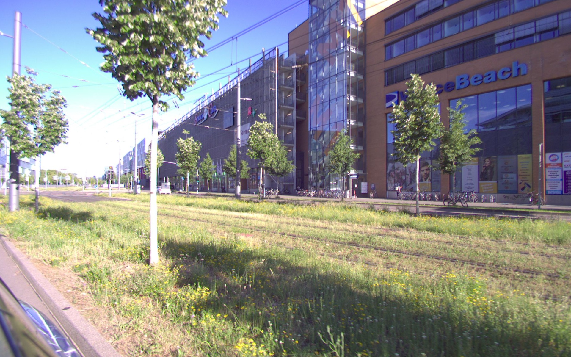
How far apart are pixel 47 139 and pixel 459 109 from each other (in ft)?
84.7

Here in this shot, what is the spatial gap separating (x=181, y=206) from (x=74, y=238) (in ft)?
51.9

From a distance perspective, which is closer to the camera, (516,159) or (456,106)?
(456,106)

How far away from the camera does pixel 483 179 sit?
28.8 metres

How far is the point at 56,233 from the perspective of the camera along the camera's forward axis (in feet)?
25.9

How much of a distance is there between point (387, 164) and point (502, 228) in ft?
91.0

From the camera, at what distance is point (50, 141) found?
12.7 m

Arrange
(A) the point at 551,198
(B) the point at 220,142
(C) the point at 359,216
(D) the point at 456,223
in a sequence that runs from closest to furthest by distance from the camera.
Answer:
(D) the point at 456,223 → (C) the point at 359,216 → (A) the point at 551,198 → (B) the point at 220,142

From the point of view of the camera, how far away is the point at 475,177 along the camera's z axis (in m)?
29.2

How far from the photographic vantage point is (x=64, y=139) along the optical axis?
13.1 m

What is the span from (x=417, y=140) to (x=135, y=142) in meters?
43.5

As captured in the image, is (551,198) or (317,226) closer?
(317,226)

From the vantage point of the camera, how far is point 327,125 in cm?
4073

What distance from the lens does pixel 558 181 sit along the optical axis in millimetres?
24663

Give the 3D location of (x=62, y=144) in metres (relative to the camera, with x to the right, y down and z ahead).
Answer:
(-9.72, -1.43, 13.20)

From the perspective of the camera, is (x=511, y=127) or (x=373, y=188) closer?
(x=511, y=127)

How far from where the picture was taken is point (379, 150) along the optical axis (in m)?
37.8

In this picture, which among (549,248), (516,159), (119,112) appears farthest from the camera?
(516,159)

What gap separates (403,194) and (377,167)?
5.96 m

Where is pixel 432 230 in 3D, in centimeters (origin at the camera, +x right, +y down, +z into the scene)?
(539, 183, 1059)

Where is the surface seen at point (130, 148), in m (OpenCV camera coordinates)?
(-23.02, -4.31, 45.37)

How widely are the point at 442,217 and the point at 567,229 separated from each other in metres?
4.57

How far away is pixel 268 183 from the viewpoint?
52.5 metres
